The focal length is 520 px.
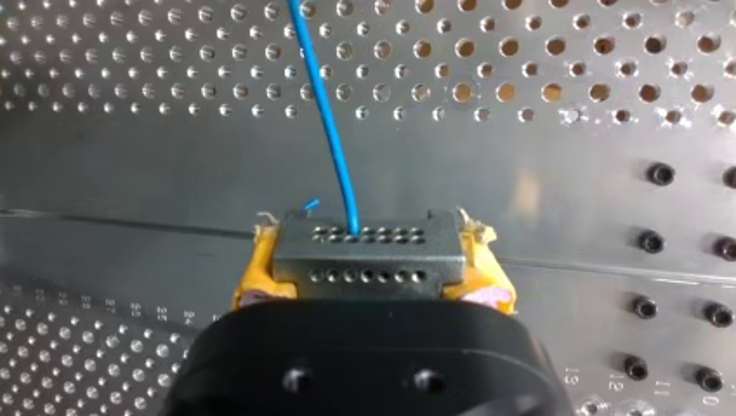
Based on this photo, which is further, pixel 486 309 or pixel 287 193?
pixel 287 193

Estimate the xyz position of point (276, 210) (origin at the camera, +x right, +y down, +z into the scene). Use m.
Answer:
(-0.052, -0.007, 0.294)

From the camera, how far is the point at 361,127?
0.277m

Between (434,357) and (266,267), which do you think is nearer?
(434,357)

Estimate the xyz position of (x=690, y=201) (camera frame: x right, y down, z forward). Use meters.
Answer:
(0.145, -0.009, 0.238)

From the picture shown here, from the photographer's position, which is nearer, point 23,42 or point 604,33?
point 604,33

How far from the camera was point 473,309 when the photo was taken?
90mm

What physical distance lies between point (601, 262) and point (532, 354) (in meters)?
0.189

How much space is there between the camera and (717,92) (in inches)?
9.04

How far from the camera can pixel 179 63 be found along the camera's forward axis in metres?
0.298

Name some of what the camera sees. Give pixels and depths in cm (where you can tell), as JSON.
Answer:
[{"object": "blue cable", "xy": [325, 104]}, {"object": "grey connector", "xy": [365, 255], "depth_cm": 11.7}]

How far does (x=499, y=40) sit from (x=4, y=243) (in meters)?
0.349

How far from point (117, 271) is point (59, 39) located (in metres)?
0.147

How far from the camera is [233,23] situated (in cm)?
28.4

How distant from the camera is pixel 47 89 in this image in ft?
1.080

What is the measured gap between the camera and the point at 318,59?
0.273 meters

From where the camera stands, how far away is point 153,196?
12.50 inches

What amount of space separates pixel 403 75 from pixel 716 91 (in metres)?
0.142
